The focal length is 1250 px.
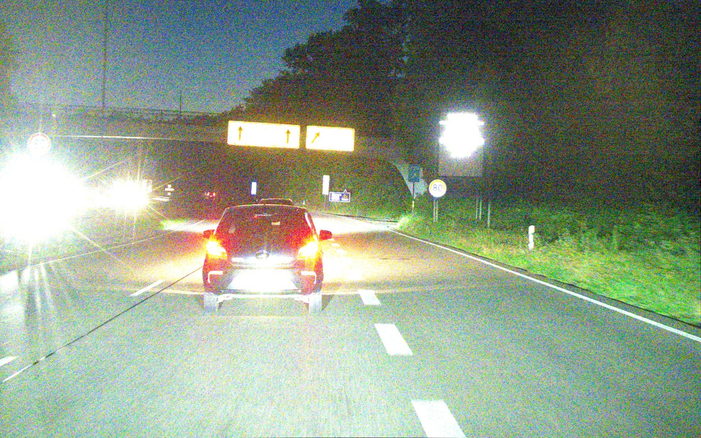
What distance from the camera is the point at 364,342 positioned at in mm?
13965

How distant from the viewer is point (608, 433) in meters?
8.47

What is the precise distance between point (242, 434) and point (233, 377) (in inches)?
110

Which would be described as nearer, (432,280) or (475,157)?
(432,280)

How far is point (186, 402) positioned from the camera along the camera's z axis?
9.80 metres

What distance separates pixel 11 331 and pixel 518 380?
6.73 m

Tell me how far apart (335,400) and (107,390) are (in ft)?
6.36

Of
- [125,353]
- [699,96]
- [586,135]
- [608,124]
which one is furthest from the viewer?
[586,135]

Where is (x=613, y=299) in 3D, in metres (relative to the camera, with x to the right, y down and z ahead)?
(4.31, 1.36, 20.30)

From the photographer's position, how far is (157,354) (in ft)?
41.7

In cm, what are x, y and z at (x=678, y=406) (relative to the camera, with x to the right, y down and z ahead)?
(258, 149, 975)

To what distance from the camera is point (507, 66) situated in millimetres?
44417

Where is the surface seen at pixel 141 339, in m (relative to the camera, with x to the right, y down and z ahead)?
(-2.34, 1.41, 14.19)

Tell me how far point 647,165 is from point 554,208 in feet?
34.4

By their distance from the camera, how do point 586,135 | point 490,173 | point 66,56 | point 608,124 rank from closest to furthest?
1. point 608,124
2. point 586,135
3. point 66,56
4. point 490,173

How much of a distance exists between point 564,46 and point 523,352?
22.3m

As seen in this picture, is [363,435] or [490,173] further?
[490,173]

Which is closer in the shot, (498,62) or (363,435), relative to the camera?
(363,435)

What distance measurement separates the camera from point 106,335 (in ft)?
47.4

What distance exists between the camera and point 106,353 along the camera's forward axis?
12.7 metres

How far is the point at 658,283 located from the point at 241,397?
11.4 meters

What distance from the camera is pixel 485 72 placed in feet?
159

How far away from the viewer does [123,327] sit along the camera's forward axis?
15456 mm
